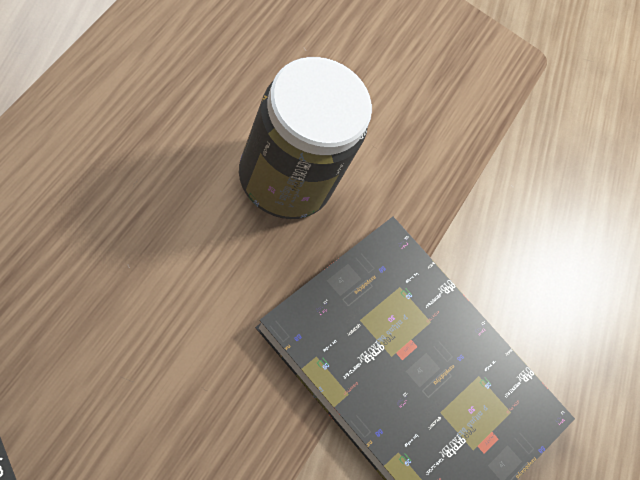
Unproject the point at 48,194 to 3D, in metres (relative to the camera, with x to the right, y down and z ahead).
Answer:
(-0.195, -0.033, 0.659)

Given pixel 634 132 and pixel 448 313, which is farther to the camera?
pixel 634 132

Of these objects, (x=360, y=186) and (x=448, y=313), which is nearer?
(x=448, y=313)

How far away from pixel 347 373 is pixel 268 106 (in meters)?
0.193

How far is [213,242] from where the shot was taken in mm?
676

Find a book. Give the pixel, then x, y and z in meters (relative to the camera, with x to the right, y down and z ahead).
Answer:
(413, 367), at (0.067, 0.091, 0.657)

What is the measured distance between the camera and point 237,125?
720mm

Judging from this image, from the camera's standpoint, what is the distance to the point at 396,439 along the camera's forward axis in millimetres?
632

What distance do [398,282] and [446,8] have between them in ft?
0.930

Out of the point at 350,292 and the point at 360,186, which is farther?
the point at 360,186

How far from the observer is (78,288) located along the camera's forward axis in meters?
0.637

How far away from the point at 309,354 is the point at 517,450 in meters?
0.163

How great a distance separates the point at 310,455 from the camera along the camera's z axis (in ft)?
2.072

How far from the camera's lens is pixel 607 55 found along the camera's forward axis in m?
0.849

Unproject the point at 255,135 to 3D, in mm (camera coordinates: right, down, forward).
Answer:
(-45, -73, 638)

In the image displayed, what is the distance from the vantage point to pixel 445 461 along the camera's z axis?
0.635 meters

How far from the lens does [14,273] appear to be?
63.0 cm

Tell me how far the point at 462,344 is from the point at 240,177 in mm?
207
